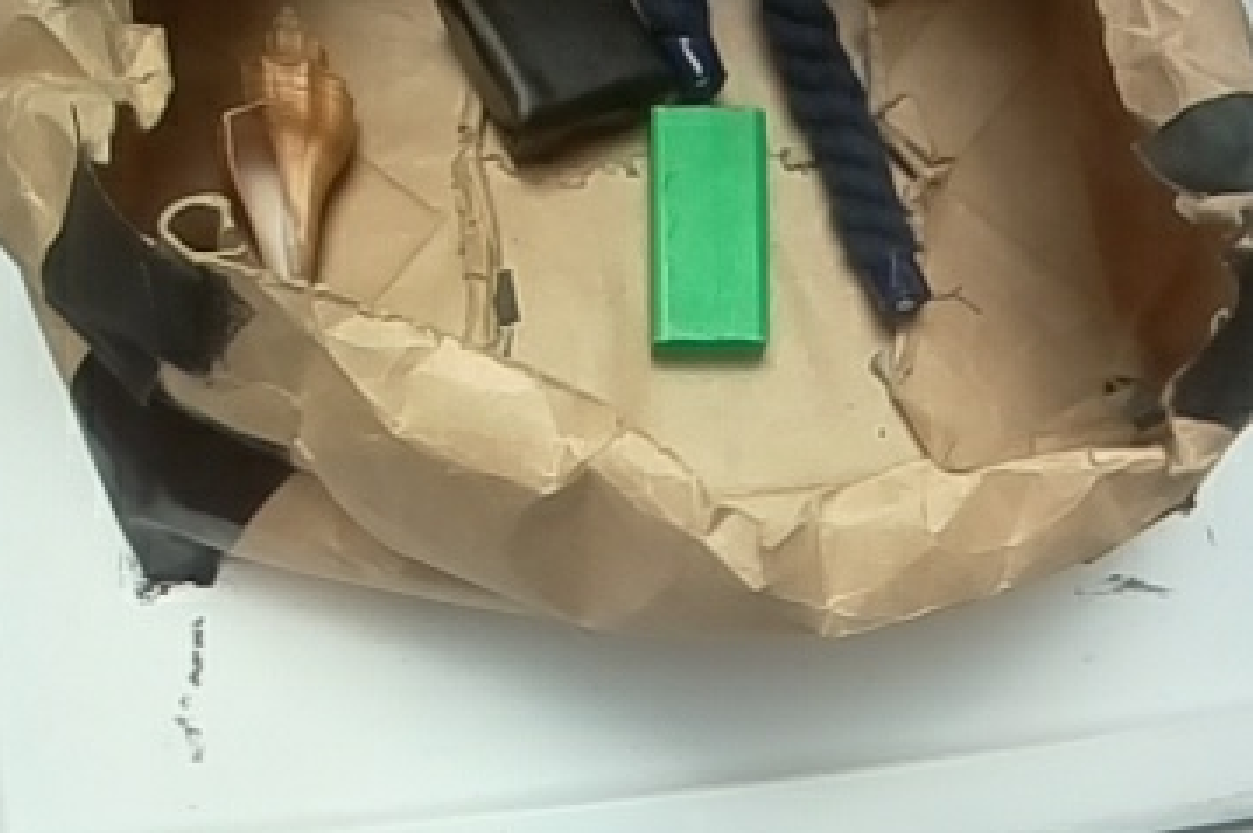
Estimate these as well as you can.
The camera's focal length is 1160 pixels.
The green block at (x=712, y=225) stays put; to reach it, must the brown paper nest at (x=582, y=491) move farther from the camera or closer to it?
=> farther
Is the green block at (x=712, y=225) over 0.6 inches wide?
=> yes
To reach the brown paper nest at (x=582, y=491) in this image, which way should the green block at (x=712, y=225) go vertically?
=> down
